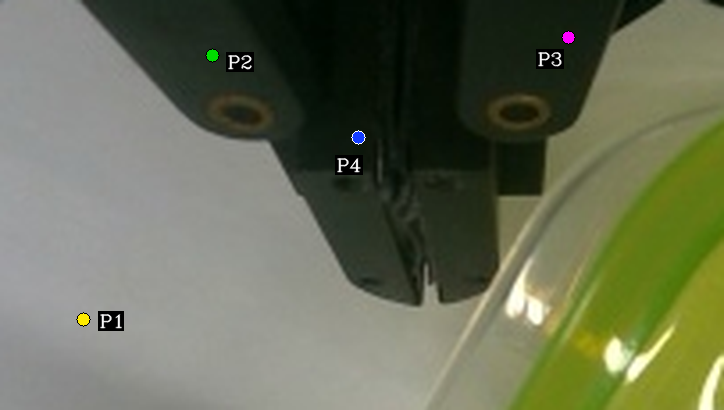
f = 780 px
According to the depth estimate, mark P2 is 2.7 inches from the camera.
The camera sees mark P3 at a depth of 2.4 inches.
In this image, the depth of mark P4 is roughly 3.1 inches.
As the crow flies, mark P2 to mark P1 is 3.0 inches.
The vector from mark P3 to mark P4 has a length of 1.0 inches.
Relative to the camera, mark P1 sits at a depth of 5.1 inches.
